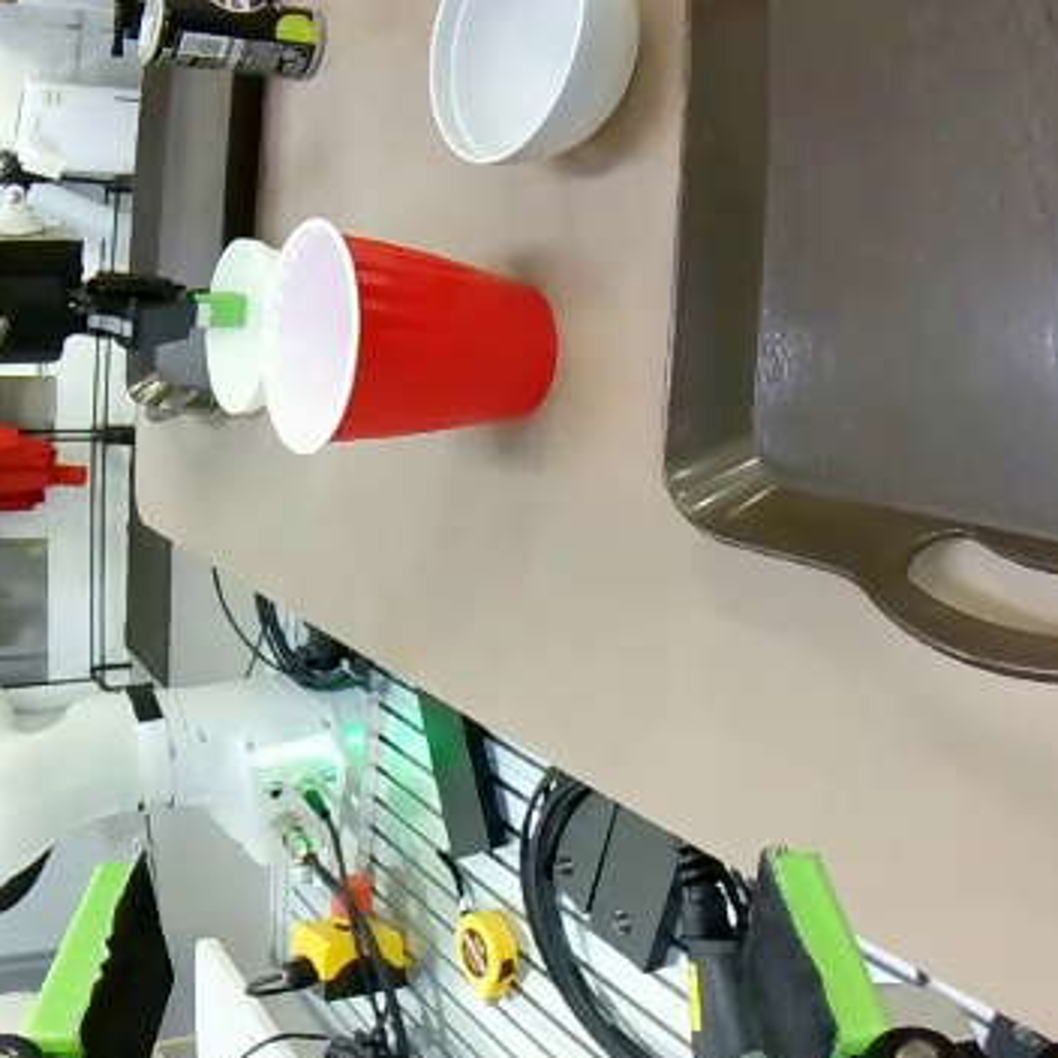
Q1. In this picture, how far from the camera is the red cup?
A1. I'd estimate 41.3 centimetres.

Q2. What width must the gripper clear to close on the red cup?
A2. The red cup: about 7.6 centimetres.

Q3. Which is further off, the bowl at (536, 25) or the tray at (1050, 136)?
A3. It's the bowl.

